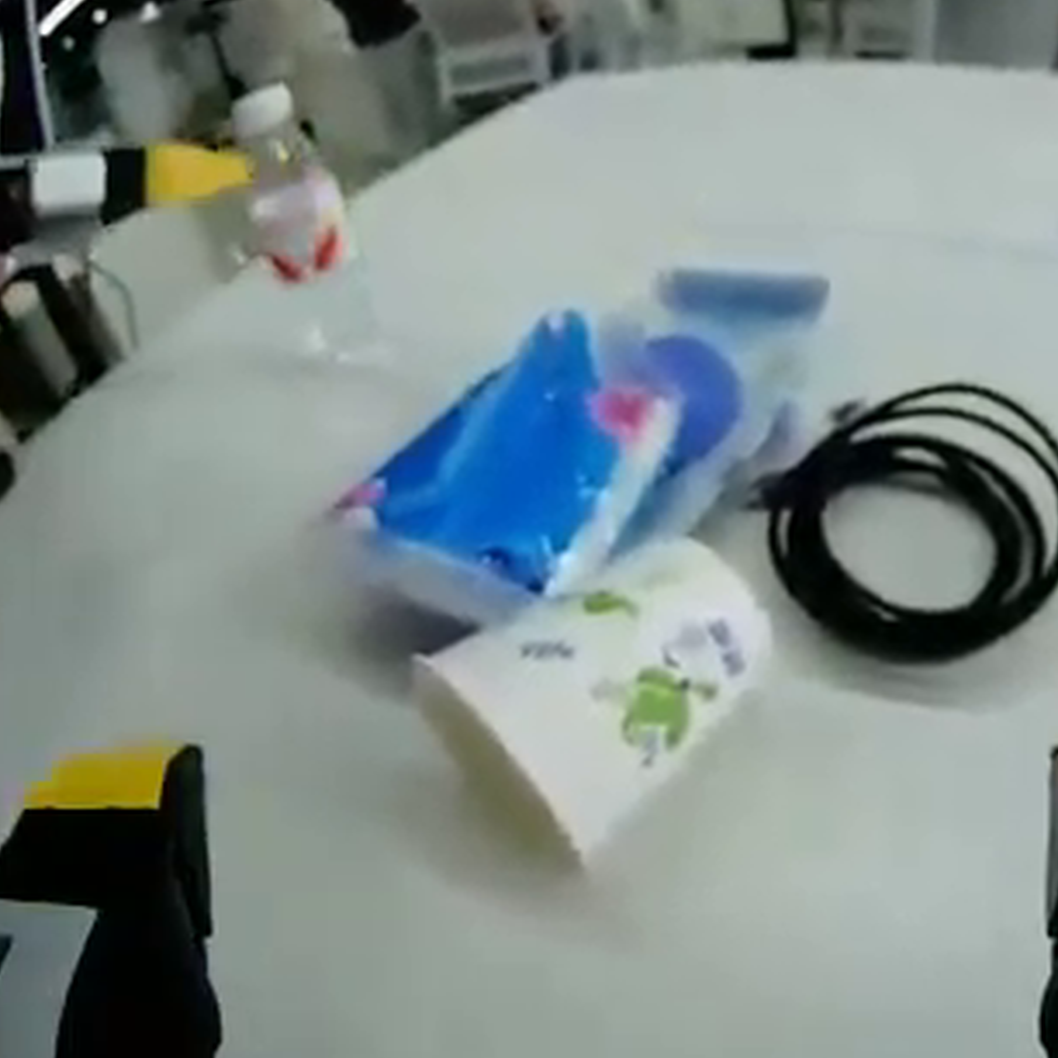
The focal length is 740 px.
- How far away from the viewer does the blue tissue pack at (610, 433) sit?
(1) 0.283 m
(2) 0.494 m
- (1)
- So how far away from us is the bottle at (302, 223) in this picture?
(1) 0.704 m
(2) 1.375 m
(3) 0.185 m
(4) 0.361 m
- (4)
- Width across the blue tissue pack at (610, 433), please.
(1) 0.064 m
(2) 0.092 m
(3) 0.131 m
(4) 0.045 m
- (2)
